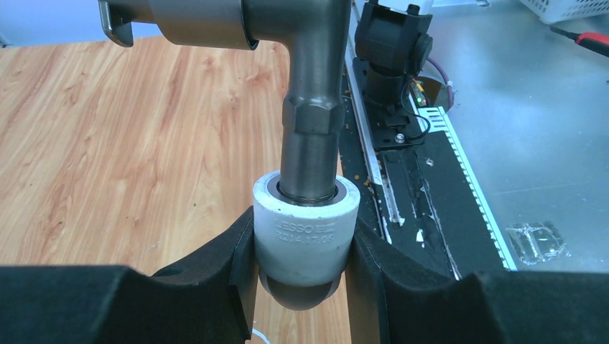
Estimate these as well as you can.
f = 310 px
nearer item, the spot at pixel x=526, y=31 vs the spot at pixel x=285, y=111:
The spot at pixel x=285, y=111
extra depth of the spot at pixel x=246, y=54 over the spot at pixel x=483, y=178:
16.7 centimeters
relative depth the spot at pixel x=261, y=102 wrt the spot at pixel x=170, y=223:
11.2 centimeters
range to the spot at pixel x=449, y=76:
50.5 centimeters
true distance the spot at pixel x=483, y=178 to the spot at pixel x=261, y=102:
33.3 centimeters
